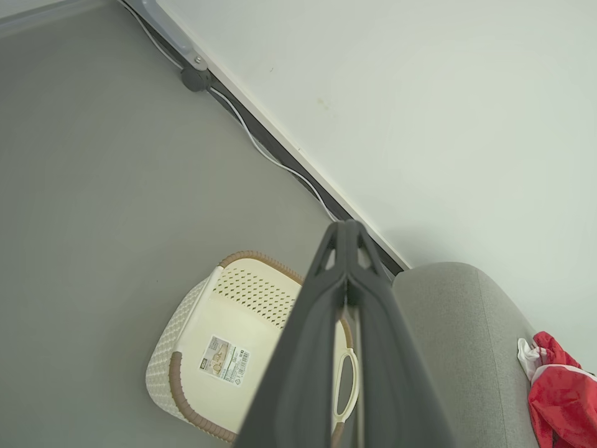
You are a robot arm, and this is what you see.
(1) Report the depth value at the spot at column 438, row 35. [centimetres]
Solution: 44.9 centimeters
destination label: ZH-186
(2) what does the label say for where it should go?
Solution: ZH-186
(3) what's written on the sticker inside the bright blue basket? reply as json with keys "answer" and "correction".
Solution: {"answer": null, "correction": "the basket with the sticker is cream with brown trim, not bright blue, and the text is too small to read"}
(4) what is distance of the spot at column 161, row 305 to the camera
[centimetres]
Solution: 44.7 centimeters
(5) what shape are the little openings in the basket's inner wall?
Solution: small and roundish
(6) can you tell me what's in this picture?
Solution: a gripper points down over a grey floor with a cream plastic basket, next to a grey upholstered piece of furniture with red and white fabric on it, and a cable runs along the base of a white wall.
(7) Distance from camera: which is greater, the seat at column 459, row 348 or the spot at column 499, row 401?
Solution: the seat at column 459, row 348
